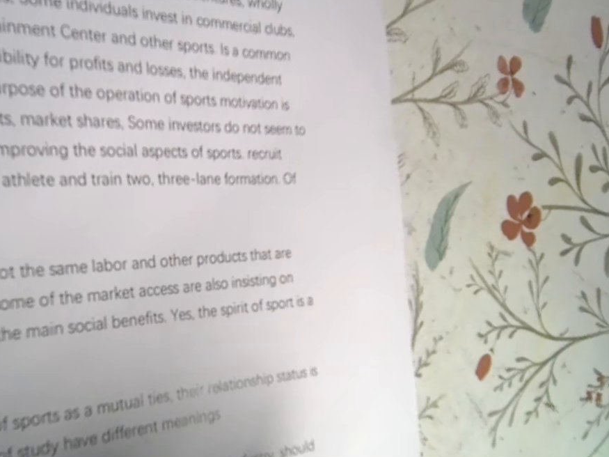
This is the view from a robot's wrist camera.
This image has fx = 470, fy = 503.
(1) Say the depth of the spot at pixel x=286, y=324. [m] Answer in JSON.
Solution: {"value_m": 0.130}
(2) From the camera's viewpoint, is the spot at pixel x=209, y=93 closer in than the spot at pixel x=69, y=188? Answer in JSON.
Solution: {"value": false}
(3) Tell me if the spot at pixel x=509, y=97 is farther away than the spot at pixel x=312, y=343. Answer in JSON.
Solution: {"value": true}
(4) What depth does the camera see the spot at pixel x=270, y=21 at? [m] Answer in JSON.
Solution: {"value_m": 0.139}
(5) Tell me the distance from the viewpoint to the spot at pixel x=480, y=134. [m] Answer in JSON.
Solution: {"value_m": 0.184}
